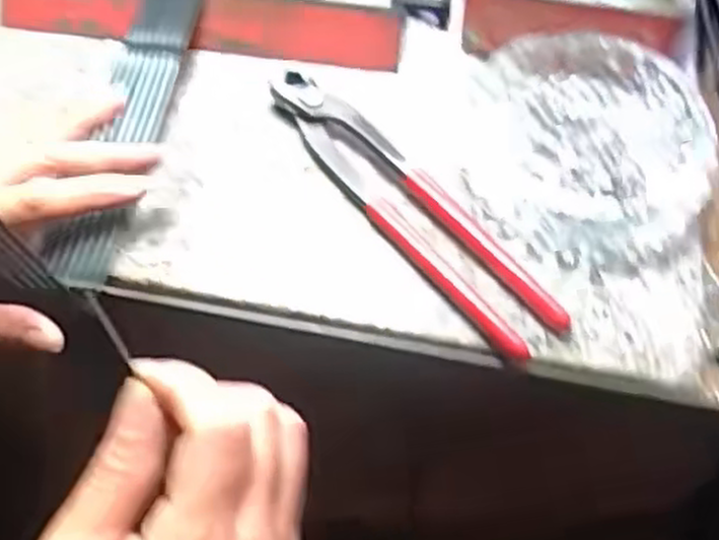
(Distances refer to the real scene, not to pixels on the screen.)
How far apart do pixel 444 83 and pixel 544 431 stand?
0.595 m

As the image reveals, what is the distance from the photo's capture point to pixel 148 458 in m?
0.244

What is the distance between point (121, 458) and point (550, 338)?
20.0 cm

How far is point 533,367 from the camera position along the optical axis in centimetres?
36.3

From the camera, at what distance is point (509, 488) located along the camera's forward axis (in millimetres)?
939

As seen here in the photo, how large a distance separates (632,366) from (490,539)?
63.9 cm

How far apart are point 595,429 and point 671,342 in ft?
1.954

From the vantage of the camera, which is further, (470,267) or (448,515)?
(448,515)

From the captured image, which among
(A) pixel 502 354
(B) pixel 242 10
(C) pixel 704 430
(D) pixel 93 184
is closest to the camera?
(D) pixel 93 184

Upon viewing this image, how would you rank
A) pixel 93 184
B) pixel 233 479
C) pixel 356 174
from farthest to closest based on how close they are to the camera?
1. pixel 356 174
2. pixel 93 184
3. pixel 233 479

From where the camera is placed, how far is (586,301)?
14.85 inches

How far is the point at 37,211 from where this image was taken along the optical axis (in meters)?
0.322

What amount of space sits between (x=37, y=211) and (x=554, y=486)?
0.762 m

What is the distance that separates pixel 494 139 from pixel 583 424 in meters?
0.605

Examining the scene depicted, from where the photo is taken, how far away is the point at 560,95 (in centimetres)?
43.0

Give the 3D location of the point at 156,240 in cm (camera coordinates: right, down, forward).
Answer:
(-9.8, -1.5, 39.1)

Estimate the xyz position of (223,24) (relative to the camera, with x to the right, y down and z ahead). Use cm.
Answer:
(-7.6, -13.7, 44.9)

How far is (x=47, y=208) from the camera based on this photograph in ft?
1.059

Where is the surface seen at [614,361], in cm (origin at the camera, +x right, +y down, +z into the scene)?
(11.4, 4.1, 35.7)

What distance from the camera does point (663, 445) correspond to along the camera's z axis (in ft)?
3.005

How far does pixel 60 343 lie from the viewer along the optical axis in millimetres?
327

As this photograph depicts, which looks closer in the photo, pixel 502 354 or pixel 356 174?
pixel 502 354

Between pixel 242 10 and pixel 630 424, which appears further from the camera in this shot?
pixel 630 424
